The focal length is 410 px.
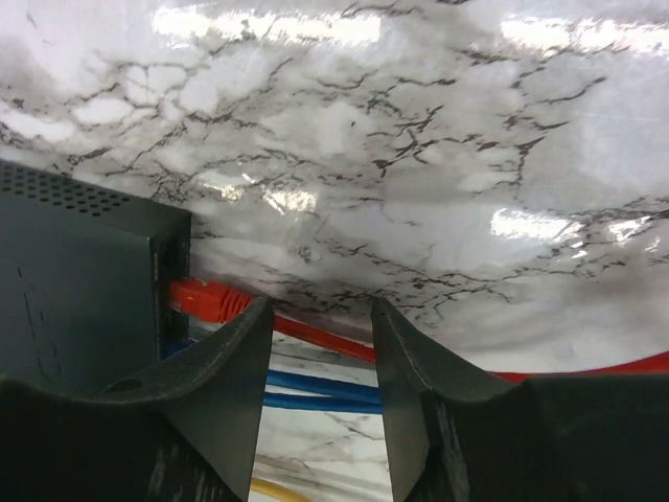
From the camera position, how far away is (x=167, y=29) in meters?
0.125

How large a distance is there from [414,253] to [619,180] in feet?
0.206

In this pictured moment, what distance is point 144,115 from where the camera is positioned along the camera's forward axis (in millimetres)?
139

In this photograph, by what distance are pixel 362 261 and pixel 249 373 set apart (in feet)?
0.182

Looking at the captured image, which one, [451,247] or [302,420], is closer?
[451,247]

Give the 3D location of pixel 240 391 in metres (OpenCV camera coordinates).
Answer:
(-0.024, 0.035, 0.102)

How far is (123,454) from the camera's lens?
5.3 centimetres

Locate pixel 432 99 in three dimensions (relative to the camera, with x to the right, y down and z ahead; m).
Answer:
(0.027, -0.044, 0.117)

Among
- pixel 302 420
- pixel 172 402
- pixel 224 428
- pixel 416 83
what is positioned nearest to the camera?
pixel 172 402

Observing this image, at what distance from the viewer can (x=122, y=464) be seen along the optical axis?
0.054m

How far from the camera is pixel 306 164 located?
5.28 inches

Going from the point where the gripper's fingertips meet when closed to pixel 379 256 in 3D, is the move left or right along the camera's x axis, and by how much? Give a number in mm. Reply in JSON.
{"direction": "right", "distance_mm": 21}

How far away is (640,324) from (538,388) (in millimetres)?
128

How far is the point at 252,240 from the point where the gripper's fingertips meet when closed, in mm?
35

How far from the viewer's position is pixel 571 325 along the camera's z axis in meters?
0.138

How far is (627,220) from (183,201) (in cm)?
14.6

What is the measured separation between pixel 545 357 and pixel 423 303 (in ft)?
0.155

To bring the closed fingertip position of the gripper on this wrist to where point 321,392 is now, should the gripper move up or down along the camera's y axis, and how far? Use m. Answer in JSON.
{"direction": "down", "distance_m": 0.037}

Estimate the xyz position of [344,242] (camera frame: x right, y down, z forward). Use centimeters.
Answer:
(0.2, -0.4, 14.3)

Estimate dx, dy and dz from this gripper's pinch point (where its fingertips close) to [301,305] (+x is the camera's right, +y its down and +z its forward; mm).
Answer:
(-8, 1, 10)

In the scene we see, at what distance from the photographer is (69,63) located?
137mm

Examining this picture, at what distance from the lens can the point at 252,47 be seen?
0.400 ft

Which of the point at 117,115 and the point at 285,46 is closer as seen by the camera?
the point at 285,46

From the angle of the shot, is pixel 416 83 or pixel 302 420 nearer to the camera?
pixel 416 83

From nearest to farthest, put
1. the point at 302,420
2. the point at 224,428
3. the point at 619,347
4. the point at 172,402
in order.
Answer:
the point at 172,402 < the point at 224,428 < the point at 619,347 < the point at 302,420

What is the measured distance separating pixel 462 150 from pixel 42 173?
0.506 ft

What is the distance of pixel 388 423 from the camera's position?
0.111 m
